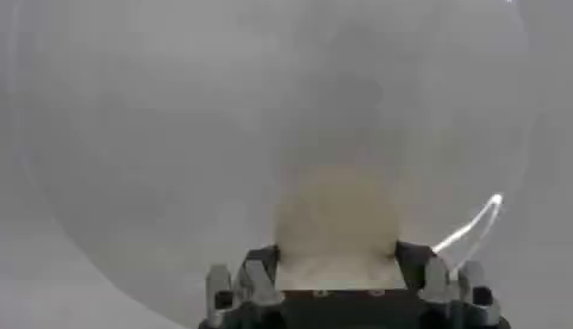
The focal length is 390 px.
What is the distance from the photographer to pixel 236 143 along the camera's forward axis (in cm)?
24.5

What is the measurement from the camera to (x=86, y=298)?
0.241m

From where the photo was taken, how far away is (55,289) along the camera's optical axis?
0.785ft

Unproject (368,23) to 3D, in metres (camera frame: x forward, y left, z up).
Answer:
(0.250, -0.054, 0.092)

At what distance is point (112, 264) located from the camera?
0.236 m

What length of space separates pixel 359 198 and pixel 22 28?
0.199 m

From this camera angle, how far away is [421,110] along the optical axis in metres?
0.256

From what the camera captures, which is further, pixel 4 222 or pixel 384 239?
pixel 4 222

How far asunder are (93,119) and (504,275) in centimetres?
29.6

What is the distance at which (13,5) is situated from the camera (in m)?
0.231

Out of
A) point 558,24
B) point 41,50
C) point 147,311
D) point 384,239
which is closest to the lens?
point 384,239

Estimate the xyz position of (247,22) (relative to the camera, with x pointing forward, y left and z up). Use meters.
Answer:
(0.242, 0.024, 0.088)

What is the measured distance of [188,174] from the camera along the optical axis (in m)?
0.242

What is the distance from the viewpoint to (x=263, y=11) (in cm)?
24.2

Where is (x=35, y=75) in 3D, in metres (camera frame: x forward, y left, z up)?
(0.221, 0.135, 0.048)

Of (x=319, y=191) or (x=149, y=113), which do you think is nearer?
(x=319, y=191)

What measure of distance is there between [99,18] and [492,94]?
0.250 m

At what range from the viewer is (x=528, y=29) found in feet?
0.881

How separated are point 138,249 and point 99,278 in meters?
0.030

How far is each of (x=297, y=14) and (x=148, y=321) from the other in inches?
8.31

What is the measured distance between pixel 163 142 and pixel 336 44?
0.124 metres

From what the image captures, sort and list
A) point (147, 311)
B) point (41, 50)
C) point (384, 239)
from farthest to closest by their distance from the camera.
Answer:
1. point (147, 311)
2. point (41, 50)
3. point (384, 239)

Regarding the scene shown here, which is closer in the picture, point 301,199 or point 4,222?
point 301,199
